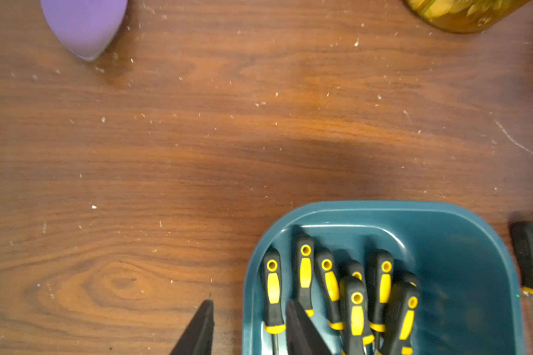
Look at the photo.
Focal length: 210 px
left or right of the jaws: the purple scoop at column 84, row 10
left
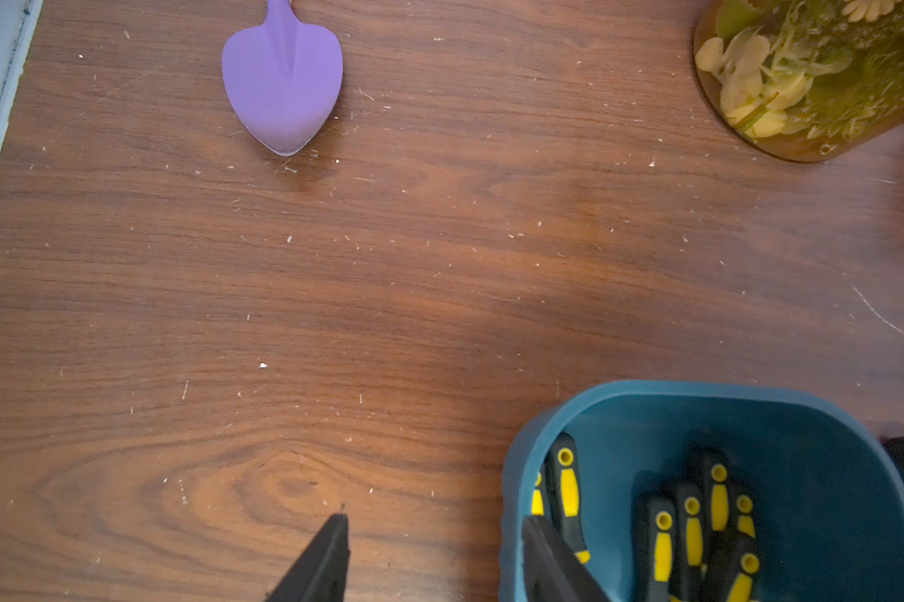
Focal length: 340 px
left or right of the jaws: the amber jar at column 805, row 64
right
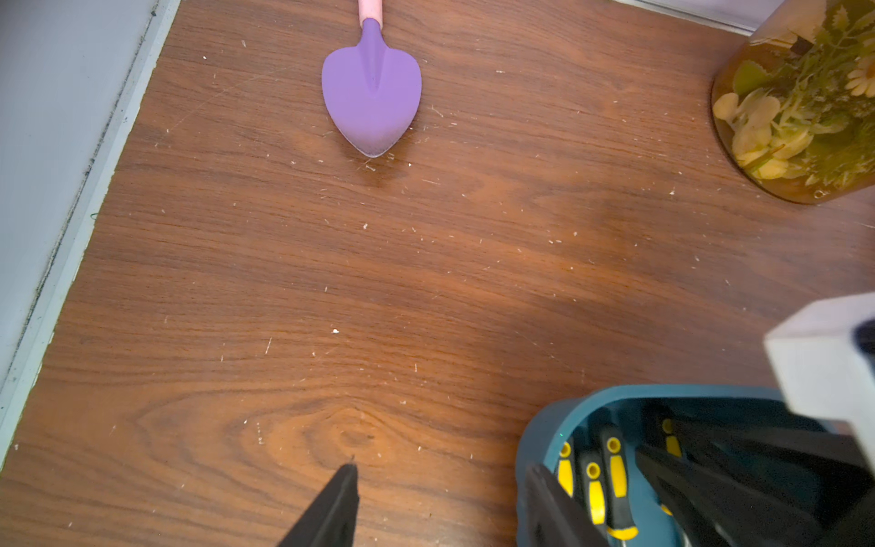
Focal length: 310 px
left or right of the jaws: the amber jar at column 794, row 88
right
